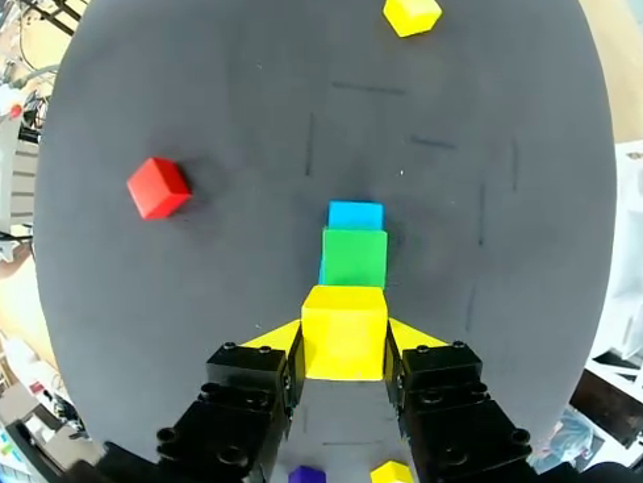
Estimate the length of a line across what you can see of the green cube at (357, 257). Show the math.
Real size ≈ 2.9 cm
Opposite edges: (324, 256), (386, 259)
Apparent size = √((386 − 324)² + (259 − 256)²) = 62 px
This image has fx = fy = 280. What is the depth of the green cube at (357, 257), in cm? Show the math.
Depth = focal length × real size ÷ apparent size = 280 × 2.9 ÷ 62 = 13.1 cm
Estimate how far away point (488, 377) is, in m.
0.21
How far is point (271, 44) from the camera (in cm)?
17.4
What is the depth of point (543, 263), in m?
0.21
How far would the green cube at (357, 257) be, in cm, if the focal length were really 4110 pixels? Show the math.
Depth = focal length × real size ÷ apparent size = 4110 × 2.9 ÷ 62 = 192.2 cm
